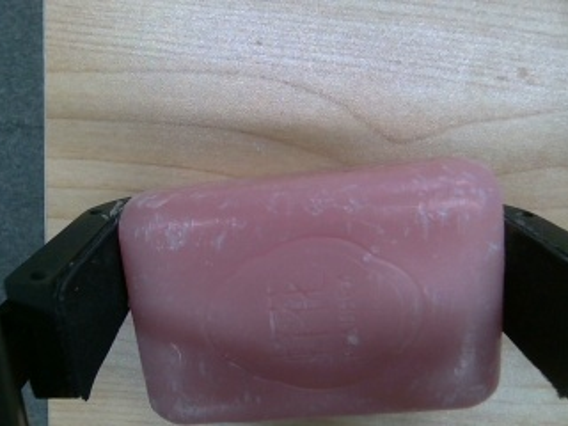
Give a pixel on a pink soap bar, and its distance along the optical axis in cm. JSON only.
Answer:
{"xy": [313, 288], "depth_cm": 7.3}

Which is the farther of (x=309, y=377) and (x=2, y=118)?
(x=2, y=118)

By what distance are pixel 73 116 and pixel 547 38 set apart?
118 millimetres

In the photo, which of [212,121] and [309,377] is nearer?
[309,377]

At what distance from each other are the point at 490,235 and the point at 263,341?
47 mm

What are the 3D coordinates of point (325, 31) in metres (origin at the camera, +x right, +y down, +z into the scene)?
(0.010, -0.044, 0.093)

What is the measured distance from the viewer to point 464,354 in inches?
3.03

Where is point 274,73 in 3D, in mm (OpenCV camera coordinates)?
(-3, -34, 95)

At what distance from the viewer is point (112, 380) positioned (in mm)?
112

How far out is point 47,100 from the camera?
0.319ft

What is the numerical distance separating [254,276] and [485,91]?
0.235ft

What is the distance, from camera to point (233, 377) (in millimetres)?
77

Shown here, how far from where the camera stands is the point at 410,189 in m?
0.071

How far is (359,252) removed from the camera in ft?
0.236

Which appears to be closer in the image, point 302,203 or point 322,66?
point 302,203

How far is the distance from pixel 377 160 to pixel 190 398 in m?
0.070

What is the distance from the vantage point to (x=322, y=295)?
7.3cm

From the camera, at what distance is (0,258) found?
77.9 cm
